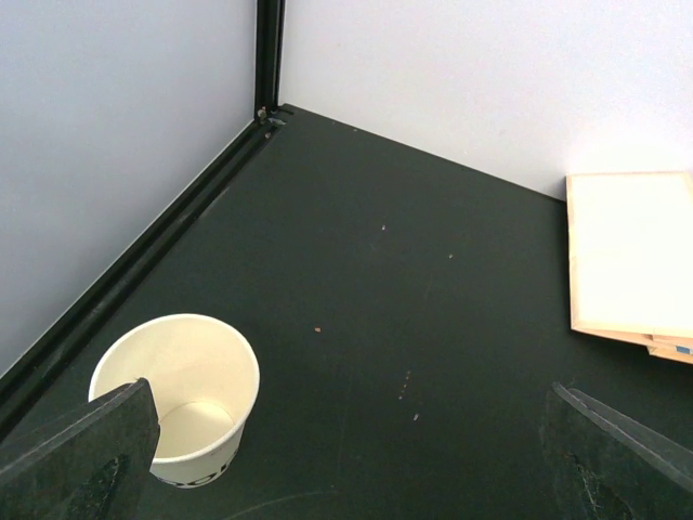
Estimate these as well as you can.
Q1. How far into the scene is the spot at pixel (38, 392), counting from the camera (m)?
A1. 0.330 meters

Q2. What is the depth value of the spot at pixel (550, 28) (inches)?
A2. 19.5 inches

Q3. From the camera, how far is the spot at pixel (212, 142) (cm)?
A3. 57.4 centimeters

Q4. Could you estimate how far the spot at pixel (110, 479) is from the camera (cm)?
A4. 8.2 centimeters

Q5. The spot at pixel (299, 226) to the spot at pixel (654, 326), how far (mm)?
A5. 385 millimeters

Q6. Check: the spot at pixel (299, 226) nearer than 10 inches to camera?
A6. No

